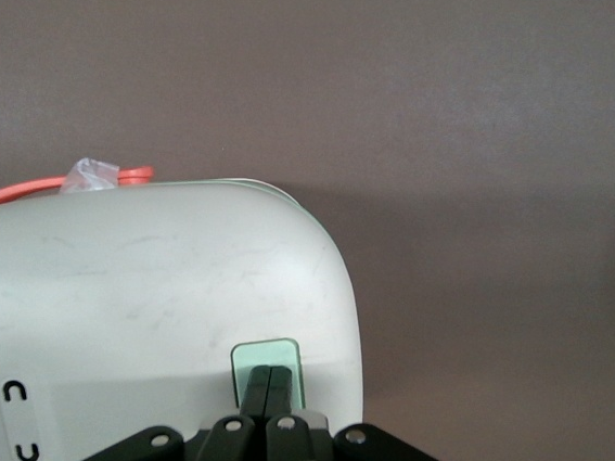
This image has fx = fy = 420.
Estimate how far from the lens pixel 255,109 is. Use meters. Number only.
0.317
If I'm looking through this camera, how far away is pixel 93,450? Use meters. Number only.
0.155
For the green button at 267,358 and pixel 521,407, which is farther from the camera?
pixel 521,407
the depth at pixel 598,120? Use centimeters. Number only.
33.6
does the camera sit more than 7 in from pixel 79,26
Yep
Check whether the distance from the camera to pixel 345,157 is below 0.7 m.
Yep
